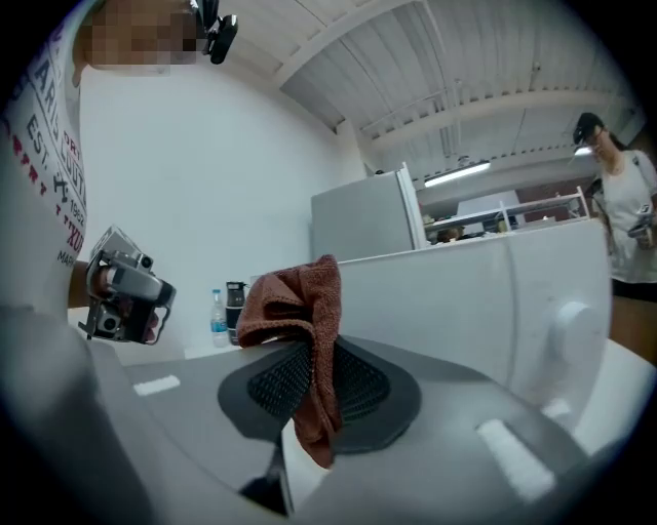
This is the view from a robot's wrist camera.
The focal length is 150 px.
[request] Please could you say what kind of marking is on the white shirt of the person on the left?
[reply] Printed dark and red lettering
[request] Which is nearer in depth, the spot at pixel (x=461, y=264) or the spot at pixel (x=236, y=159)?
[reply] spot at pixel (x=461, y=264)
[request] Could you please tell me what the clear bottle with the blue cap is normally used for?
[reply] It is normally used for holding drinking water.
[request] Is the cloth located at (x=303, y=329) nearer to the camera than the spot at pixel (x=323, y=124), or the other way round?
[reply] cloth located at (x=303, y=329)
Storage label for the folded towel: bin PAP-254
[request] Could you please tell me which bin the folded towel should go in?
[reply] The folded towel should go in bin PAP-254.
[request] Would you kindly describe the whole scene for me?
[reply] A brown cloth is held up in the middle of a bright room with white walls and a ribbed white ceiling. A person in a printed white shirt is on the left with a camera-like device at their hand, and another person in a cap stands on the right. A bottle and a dark container sit in the background near a white partition.
